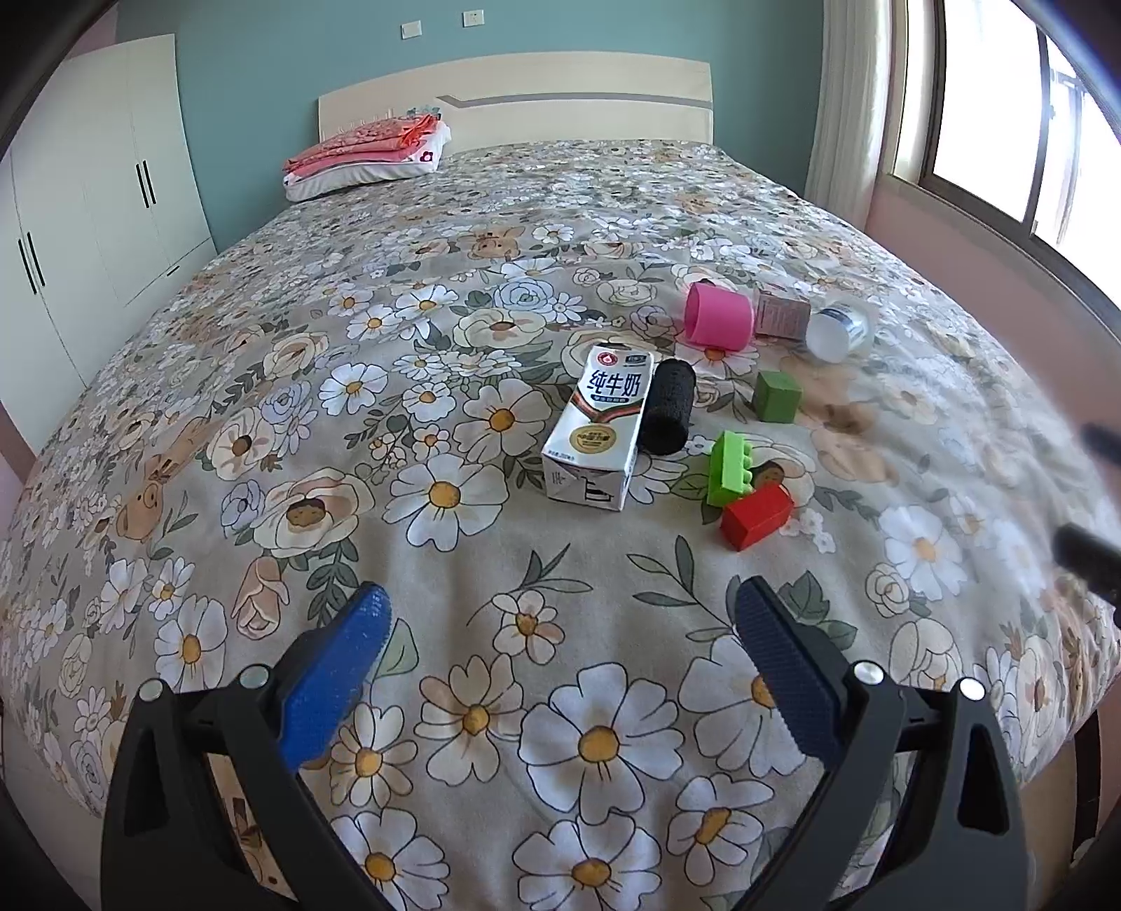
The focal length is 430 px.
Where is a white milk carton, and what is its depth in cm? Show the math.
Position in the image: (600, 428)
Endpoints: (560, 417), (638, 433)
Size in pixels = sqrt((638 - 560)^2 + (433 - 417)^2) = 80 px
Real size: about 4.8 cm
Distance = focal length * real size / size in pixels = 430 * 4.8 / 80 = 25.8 cm
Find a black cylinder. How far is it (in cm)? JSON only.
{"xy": [670, 405], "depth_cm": 26.9}
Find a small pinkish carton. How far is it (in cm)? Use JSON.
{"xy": [782, 314], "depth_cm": 37.2}
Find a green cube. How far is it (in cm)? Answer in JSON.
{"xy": [776, 396], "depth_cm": 29.0}
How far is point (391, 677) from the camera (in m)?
0.181
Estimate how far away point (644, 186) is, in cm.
88.0
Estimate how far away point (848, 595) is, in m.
0.191
